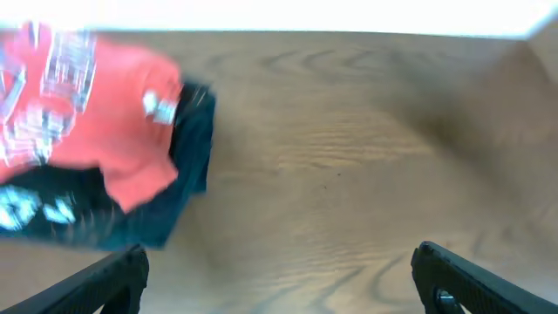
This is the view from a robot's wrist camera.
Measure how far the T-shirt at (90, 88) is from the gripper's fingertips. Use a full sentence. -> The straight-line distance between the gripper tips and the T-shirt at (90, 88) is 35.6 centimetres.
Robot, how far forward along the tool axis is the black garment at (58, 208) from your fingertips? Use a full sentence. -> In the gripper's forward direction, the gap from the tips to the black garment at (58, 208) measures 20.8 centimetres.
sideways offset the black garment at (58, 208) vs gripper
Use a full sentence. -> I need to move sideways to line up with the black garment at (58, 208), and the move is 27.2 centimetres left.
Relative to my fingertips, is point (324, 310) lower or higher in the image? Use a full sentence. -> In the image, point (324, 310) appears lower than the fingertips.
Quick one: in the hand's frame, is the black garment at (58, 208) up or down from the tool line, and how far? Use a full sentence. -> The gripper's vertical error to the black garment at (58, 208), expressed in its own frame, is 13.5 centimetres down.
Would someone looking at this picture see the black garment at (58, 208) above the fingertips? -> Yes.
